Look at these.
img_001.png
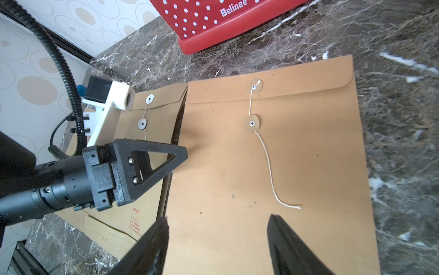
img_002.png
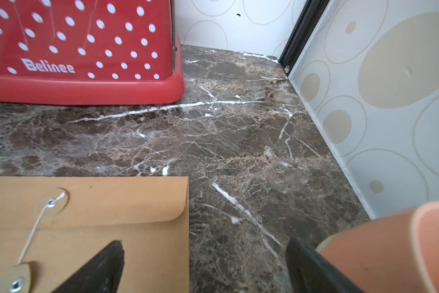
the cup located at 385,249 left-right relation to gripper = right
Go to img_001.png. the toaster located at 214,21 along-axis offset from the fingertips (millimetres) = 255
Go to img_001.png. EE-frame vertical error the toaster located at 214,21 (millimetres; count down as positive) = -135
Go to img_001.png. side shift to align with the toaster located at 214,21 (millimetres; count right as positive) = -11
